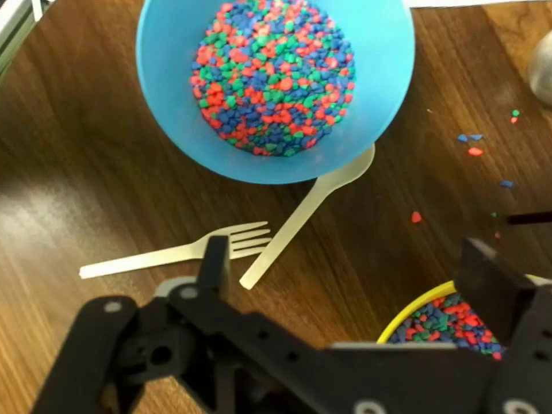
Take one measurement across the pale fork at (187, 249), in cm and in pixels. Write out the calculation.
True size ≈ 14.3 cm
Edge pixels: (81, 267), (262, 237)
Size in the image = √((262 − 81)² + (267 − 237)²) = 183 px
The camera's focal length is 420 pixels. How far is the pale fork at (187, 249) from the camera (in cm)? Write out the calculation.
Distance = focal length × true size / size in the image = 420 × 14.3 / 183 = 32.8 cm
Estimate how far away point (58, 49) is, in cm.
33.7
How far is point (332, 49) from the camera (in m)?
0.320
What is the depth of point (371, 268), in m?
0.324
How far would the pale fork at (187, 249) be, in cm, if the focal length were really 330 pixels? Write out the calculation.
Distance = focal length × true size / size in the image = 330 × 14.3 / 183 = 25.8 cm
